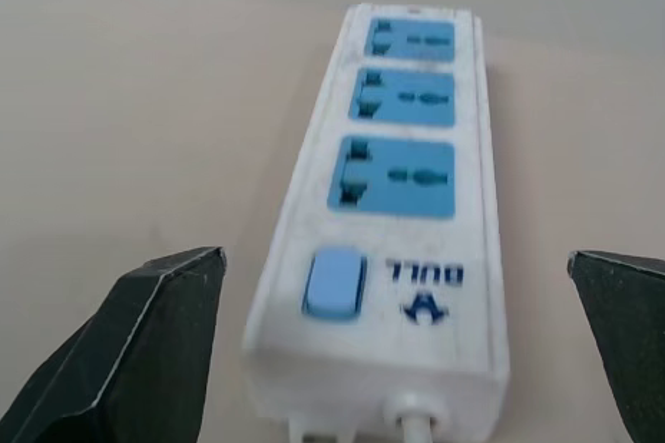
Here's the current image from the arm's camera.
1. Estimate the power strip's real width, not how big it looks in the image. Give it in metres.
0.058
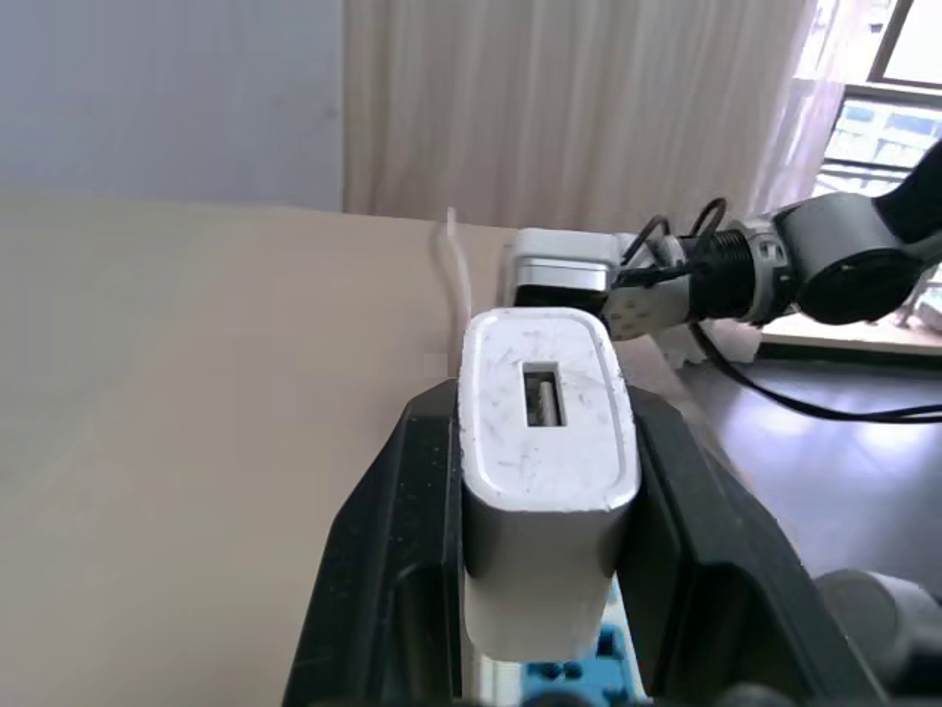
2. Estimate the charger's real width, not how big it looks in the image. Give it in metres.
0.021
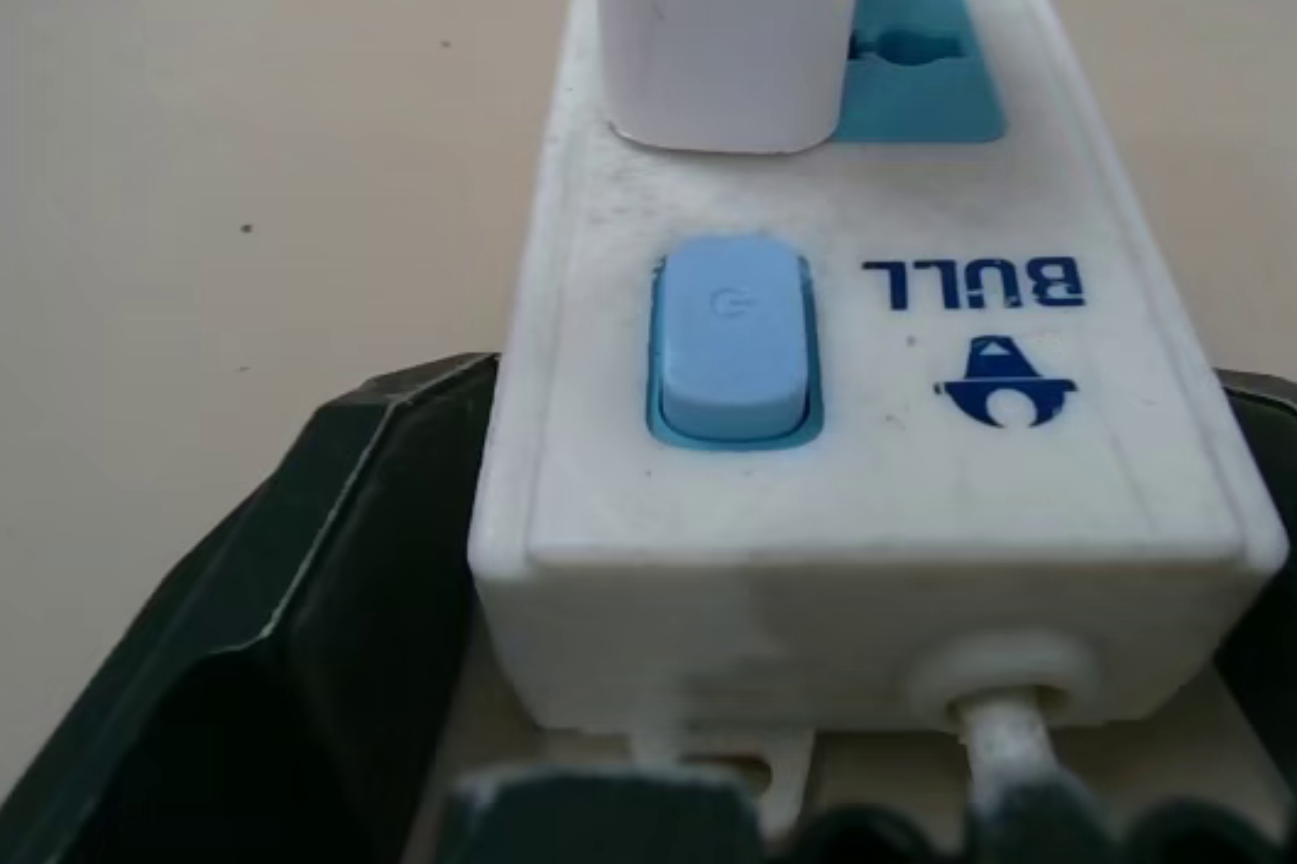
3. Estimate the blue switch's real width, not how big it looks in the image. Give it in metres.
0.013
